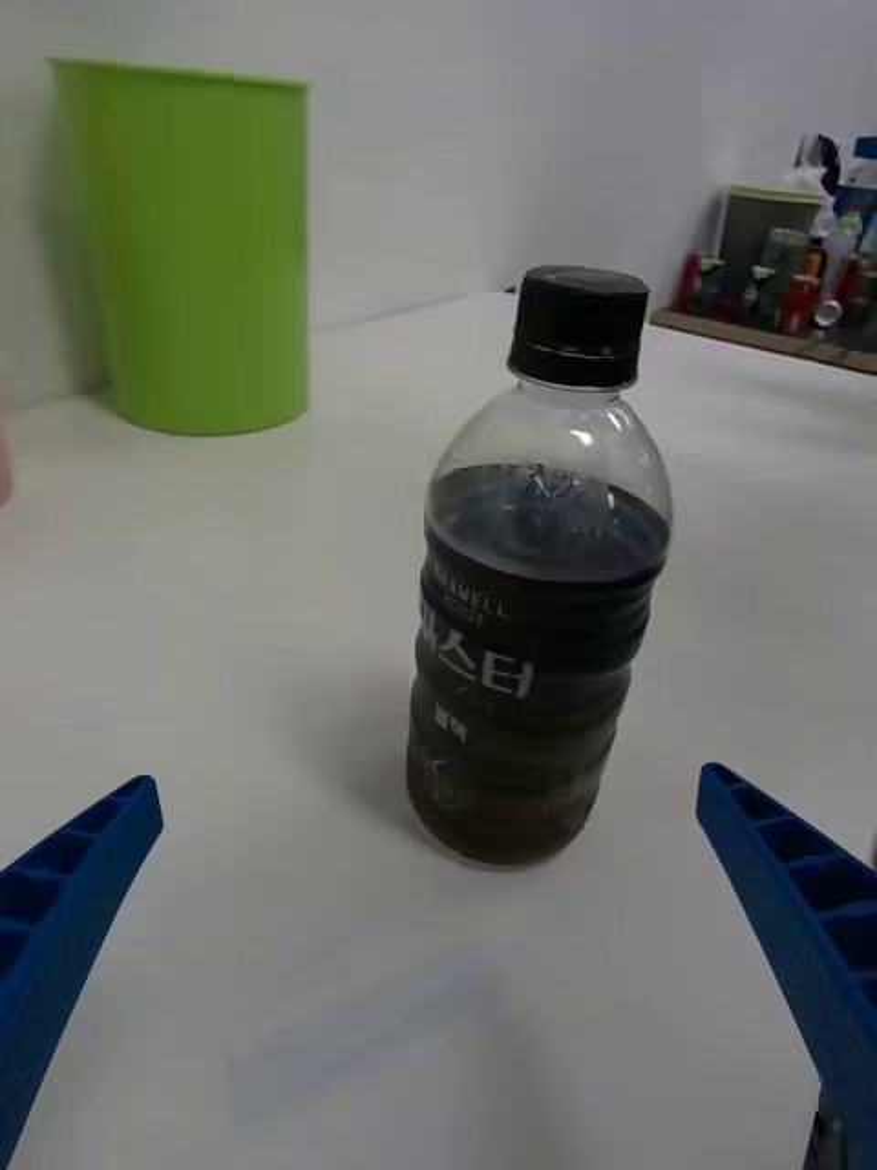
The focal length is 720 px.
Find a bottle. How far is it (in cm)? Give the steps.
Location: (538, 644)
Opposite edges: (424, 555), (658, 576)
Apparent span = sqrt((658 - 424)**2 + (576 - 555)**2) = 235 px
Actual span ~ 6.4 cm
Depth = focal length * actual span / apparent span = 720 * 6.4 / 235 = 19.6 cm
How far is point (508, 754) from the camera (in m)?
0.211
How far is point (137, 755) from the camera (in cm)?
27.2
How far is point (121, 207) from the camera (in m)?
0.445
